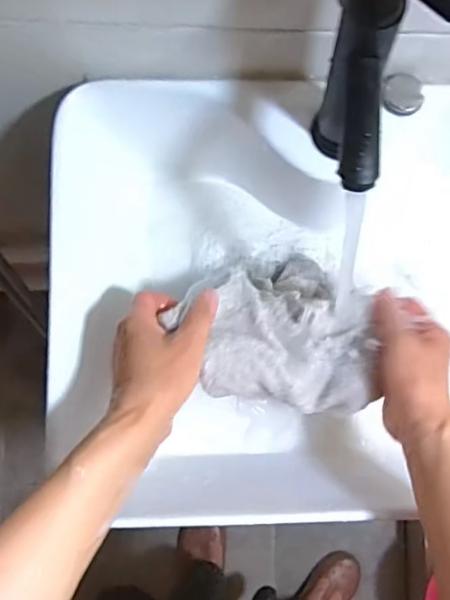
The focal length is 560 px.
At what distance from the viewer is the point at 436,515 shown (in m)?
0.36

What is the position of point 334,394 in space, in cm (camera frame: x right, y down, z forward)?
(9.3, 7.9, 45.7)

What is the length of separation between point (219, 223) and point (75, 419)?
9.18 inches

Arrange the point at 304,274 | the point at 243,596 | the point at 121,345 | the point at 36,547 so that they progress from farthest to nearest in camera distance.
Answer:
the point at 243,596, the point at 304,274, the point at 121,345, the point at 36,547

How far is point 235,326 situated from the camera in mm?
470

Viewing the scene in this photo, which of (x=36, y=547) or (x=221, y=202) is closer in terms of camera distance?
(x=36, y=547)

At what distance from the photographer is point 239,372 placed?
44.7 cm

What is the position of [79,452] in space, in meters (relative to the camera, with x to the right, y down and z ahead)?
(-0.092, 0.100, 0.373)

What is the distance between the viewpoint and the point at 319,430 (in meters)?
0.54

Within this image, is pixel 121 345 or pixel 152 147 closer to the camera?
pixel 121 345

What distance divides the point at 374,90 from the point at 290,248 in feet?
0.75

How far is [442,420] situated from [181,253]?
0.32 metres

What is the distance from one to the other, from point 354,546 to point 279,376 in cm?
86.6

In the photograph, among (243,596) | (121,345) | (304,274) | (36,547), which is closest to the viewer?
(36,547)

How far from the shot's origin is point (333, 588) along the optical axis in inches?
42.80

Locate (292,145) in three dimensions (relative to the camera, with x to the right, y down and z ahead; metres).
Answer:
(0.060, -0.130, 0.489)

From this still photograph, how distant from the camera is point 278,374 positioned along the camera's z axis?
0.45 m

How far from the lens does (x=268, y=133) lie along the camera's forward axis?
0.49 m

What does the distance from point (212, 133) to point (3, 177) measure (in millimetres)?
482

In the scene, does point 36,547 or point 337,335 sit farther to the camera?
point 337,335

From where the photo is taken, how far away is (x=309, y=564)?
1155 mm

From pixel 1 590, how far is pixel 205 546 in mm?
898

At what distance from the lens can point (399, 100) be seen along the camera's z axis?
19.03 inches
